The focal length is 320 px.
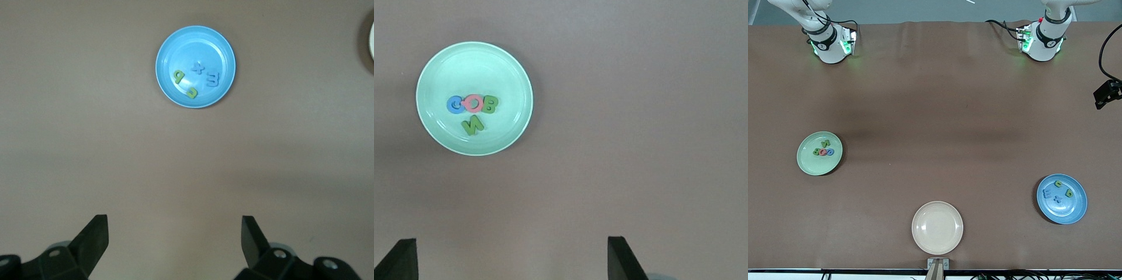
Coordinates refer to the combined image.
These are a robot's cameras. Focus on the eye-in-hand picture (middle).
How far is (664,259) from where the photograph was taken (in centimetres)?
71.2

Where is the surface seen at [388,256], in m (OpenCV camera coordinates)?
(-0.069, 0.047, 0.126)

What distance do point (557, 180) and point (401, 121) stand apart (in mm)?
307

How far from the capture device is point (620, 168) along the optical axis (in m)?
0.634

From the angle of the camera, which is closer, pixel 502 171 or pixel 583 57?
pixel 583 57

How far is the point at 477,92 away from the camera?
55.5cm

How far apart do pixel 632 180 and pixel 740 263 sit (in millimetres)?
324

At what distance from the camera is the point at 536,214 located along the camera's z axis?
0.644m

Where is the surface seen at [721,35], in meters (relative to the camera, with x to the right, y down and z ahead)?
(0.280, -0.184, 0.578)

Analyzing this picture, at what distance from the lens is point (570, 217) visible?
655 millimetres

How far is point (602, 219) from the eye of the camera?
66.4 centimetres

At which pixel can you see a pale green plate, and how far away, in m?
[473, 62], 0.537 m

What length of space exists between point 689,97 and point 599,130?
173 millimetres

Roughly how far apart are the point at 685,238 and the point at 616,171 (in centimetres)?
22.0

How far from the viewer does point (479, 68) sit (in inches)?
21.34

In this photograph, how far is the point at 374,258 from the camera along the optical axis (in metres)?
0.633

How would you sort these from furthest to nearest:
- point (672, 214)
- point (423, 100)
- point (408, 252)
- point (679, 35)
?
point (672, 214) > point (679, 35) > point (423, 100) > point (408, 252)

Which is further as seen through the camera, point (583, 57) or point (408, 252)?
point (583, 57)
